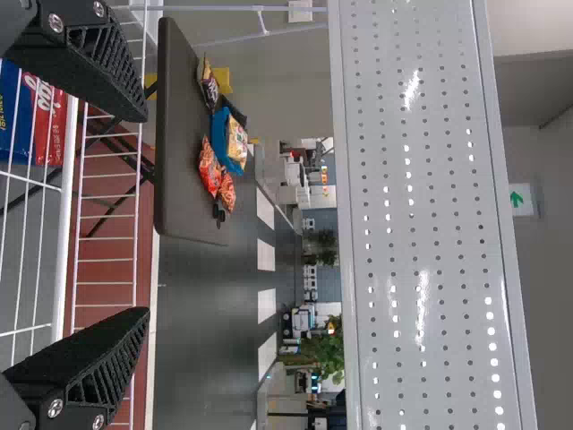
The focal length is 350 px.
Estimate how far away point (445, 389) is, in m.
0.353
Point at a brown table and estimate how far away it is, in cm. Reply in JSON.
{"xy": [183, 178], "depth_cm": 126.0}
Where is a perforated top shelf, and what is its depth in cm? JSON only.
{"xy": [422, 215], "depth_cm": 39.3}
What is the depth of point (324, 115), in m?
2.085
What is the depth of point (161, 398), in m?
2.679
